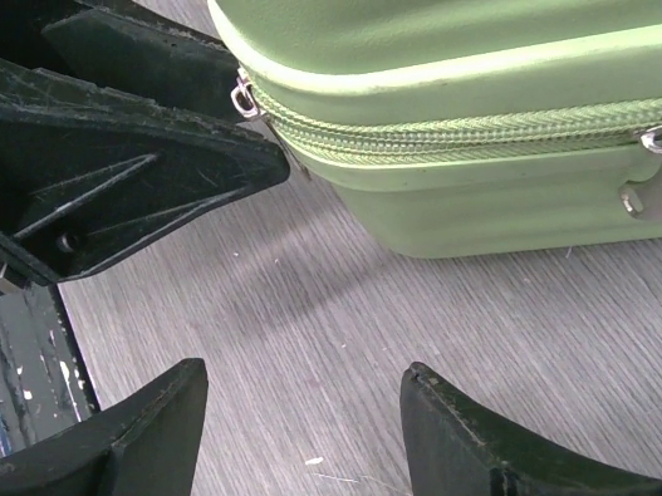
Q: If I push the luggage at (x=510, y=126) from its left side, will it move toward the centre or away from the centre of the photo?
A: away from the centre
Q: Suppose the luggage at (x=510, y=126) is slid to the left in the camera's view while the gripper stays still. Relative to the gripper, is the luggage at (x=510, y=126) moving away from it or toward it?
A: toward it
